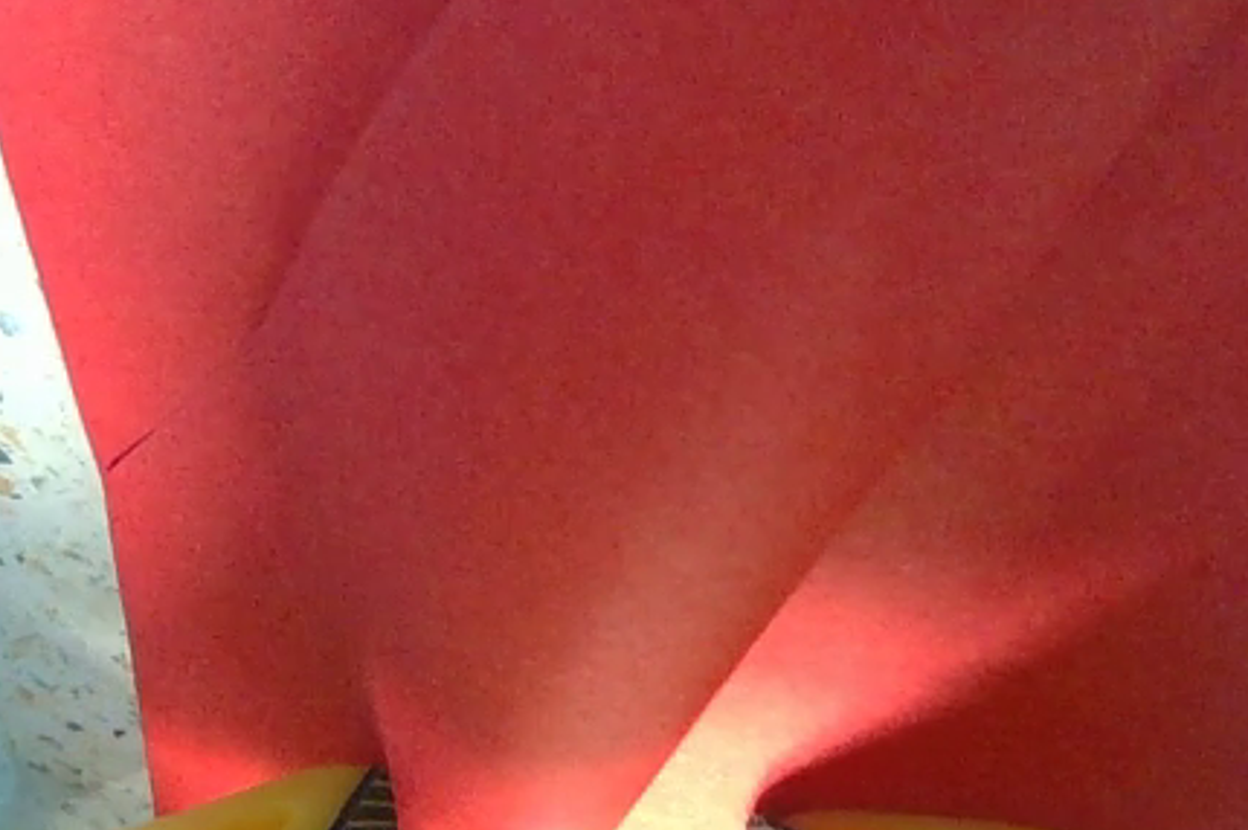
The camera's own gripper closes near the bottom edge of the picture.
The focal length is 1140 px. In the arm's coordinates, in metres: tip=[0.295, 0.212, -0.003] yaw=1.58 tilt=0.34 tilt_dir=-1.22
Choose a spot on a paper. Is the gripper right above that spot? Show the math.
Paper: pixel (671, 213)
Where the gripper would land: (604, 819)
Error right in the picture ≈ 0.004 m
Error up in the picture ≈ 0.054 m
Picture right, in the arm's axes = (cos(yaw), sin(yaw)) = (cos(1.58), sin(1.58)) = (-0.009, 1.000)
Picture up, in the arm's axes = (-sin(yaw), cos(yaw)) = (-1.000, -0.009)
Move = error right × picture right + error up × picture up = 0.004 × (-0.009, 1.000) + 0.054 × (-1.000, -0.009) = (-0.054, 0.004) m
New position = tip + move = (0.295, 0.212) + (-0.054, 0.004) = (0.241, 0.216) m
Distance to move = √((-0.054)² + 0.004²) = 0.054 m
Lined up (within 0.02 m)? 0.054 ≥ 0.02, so no
